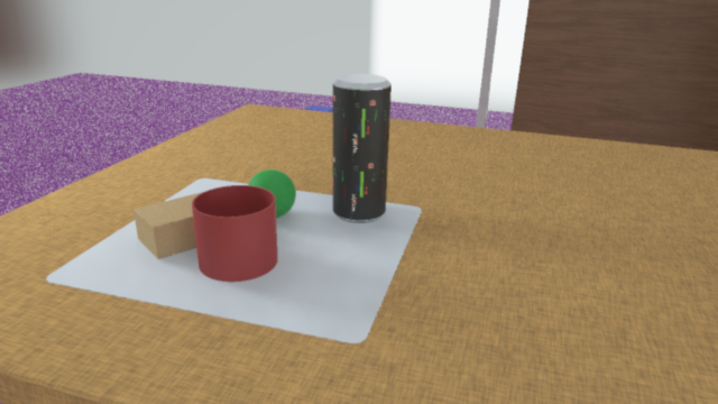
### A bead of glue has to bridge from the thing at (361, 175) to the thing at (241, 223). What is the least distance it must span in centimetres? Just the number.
8.2

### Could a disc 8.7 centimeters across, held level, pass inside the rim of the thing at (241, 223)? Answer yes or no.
no

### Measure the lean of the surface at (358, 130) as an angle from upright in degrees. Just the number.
0

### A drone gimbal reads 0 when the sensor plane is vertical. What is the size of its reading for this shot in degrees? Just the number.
24

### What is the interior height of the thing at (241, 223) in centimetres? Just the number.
4.9

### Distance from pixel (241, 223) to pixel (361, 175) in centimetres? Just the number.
13.6

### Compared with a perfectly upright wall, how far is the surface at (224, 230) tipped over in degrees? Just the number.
0

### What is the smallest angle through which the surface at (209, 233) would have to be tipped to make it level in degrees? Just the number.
90

